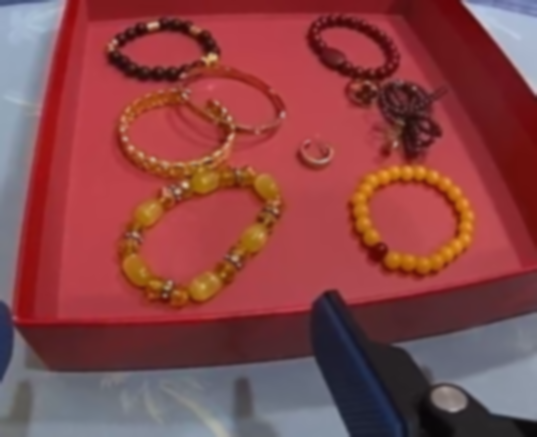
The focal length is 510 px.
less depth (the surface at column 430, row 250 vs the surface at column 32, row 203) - the surface at column 32, row 203
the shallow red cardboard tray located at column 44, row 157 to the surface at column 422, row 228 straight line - 17.6 cm
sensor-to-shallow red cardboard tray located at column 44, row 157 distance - 18.6 cm
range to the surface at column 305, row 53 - 31.1 cm
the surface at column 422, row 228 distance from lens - 24.0 cm
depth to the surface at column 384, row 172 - 25.0 cm
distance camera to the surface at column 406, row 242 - 23.3 cm
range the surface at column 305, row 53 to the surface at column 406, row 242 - 14.5 cm
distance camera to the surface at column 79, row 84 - 26.9 cm
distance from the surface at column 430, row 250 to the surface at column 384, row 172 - 4.5 cm
